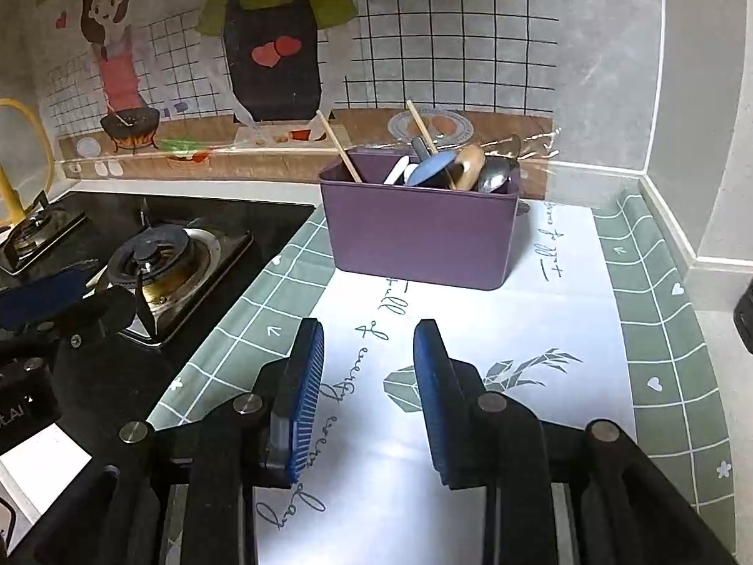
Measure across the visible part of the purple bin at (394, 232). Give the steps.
Real span: about 18.1 cm
Opposite edges: (324, 204), (512, 231)
Span in pixels = sqrt((512 - 324)^2 + (231 - 204)^2) = 190 px
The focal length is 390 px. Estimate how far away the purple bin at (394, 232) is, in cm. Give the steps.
Depth = focal length * real span / span in pixels = 390 * 18.1 / 190 = 37.2 cm
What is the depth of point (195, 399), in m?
0.281
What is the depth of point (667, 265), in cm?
31.4
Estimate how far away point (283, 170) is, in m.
0.613
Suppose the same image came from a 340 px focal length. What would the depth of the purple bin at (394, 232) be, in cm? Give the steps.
Depth = focal length * real span / span in pixels = 340 * 18.1 / 190 = 32.4 cm
